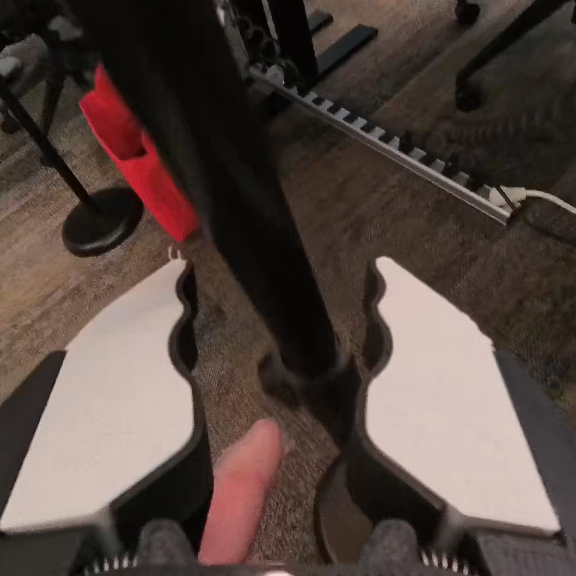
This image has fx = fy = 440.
Operator: what is distance of the point at (460, 299) to the camera
[A] 38.3 centimetres
[B] 84.0 centimetres
Robot: [B] 84.0 centimetres
Operator: Depth of the point at (504, 317) minus depth of the point at (61, 362)?
[A] 145.8 centimetres
[B] 71.3 centimetres
[C] 17.1 centimetres
[D] 34.9 centimetres
Robot: [B] 71.3 centimetres
Operator: Camera-wise, the point at (391, 187) or the point at (311, 379), which is closer?
[A] the point at (311, 379)
[B] the point at (391, 187)
Robot: [A] the point at (311, 379)
Operator: Estimate the camera's range to the point at (106, 132).
[A] 76.9 centimetres
[B] 52.7 centimetres
[C] 112.0 centimetres
[D] 36.2 centimetres
Robot: [C] 112.0 centimetres
Operator: Could you check if the point at (335, 204) is closer to the camera than 54 centimetres?
[A] No
[B] Yes
Robot: [A] No
Operator: Tell me the distance between the point at (391, 187) and the point at (504, 317).
[A] 21.1 centimetres
[B] 79.5 centimetres
[C] 40.9 centimetres
Robot: [C] 40.9 centimetres
